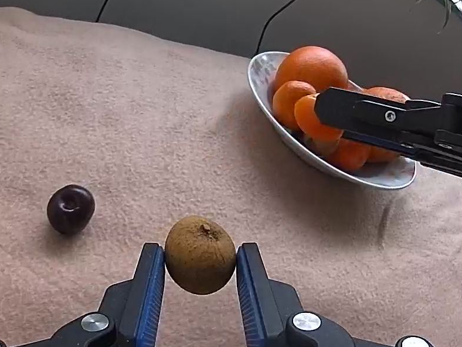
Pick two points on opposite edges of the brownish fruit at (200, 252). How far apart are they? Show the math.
Actual span ~ 2.5 cm
Opposite edges: (183, 288), (215, 223)
Span in pixels = sqrt((215 - 183)**2 + (288 - 223)**2) = 72 px
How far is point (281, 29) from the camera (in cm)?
51.8
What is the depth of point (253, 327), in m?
0.080
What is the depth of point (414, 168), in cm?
28.3
